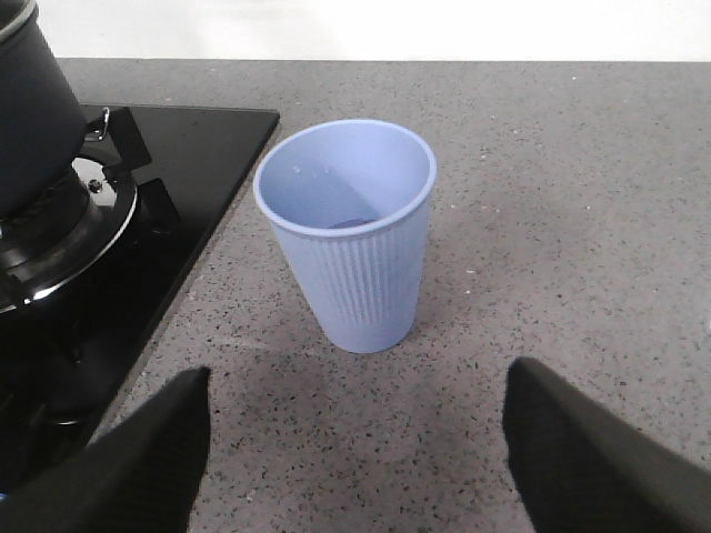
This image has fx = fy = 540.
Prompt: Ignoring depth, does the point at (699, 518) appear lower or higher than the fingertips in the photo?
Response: Lower.

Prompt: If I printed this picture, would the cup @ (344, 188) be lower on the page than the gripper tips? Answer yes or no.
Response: No.

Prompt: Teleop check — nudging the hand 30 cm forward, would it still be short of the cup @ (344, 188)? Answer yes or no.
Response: No.

